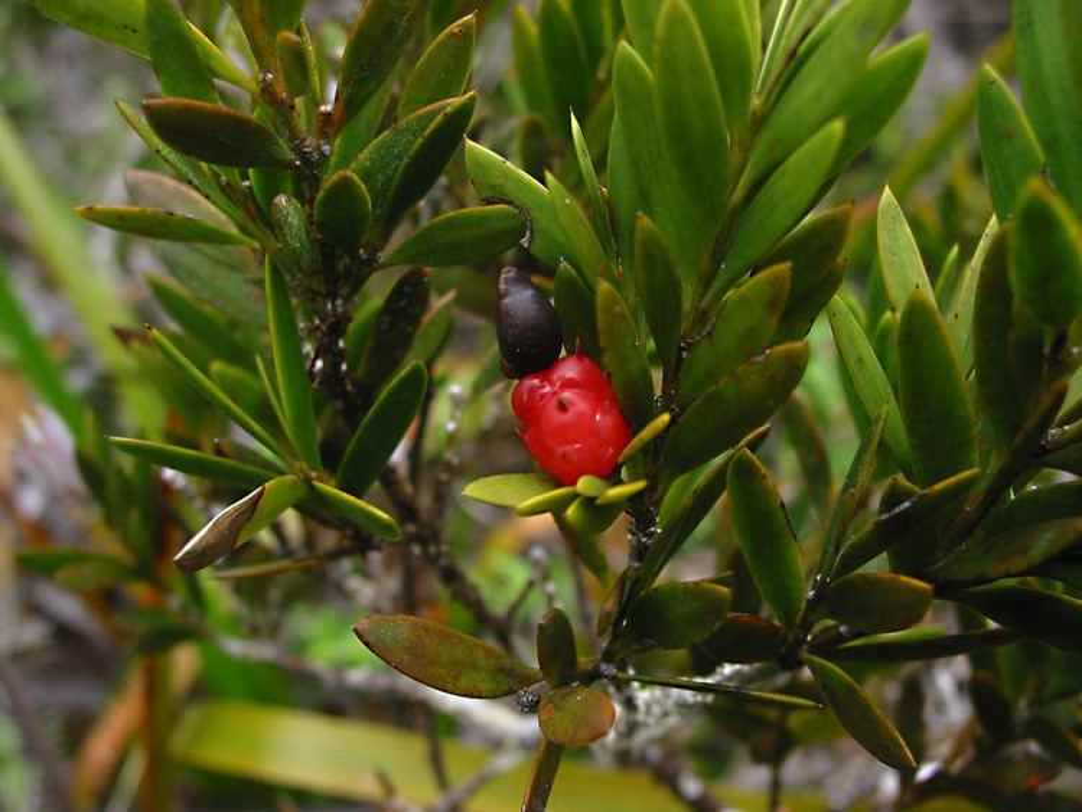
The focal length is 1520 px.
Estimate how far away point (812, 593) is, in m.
0.089
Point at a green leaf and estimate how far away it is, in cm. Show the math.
Pixel: (647, 163)
Edges: (618, 48), (687, 293)
Size in pixels = sqrt((687 - 618)^2 + (293 - 48)^2) = 255 px
True size: about 1.4 cm
Distance from the camera = focal length * true size / size in pixels = 1520 * 1.4 / 255 = 8.3 cm
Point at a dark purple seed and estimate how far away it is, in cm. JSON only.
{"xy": [525, 326], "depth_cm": 8.4}
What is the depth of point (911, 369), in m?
0.081
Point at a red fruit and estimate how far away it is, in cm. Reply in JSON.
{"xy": [572, 420], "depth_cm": 8.2}
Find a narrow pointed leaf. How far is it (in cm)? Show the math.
Pixel: (292, 369)
Edges: (270, 260), (312, 469)
Size in pixels = sqrt((312 - 270)^2 + (469 - 260)^2) = 213 px
True size: about 1.3 cm
Distance from the camera = focal length * true size / size in pixels = 1520 * 1.3 / 213 = 9.3 cm
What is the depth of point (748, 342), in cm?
8.0
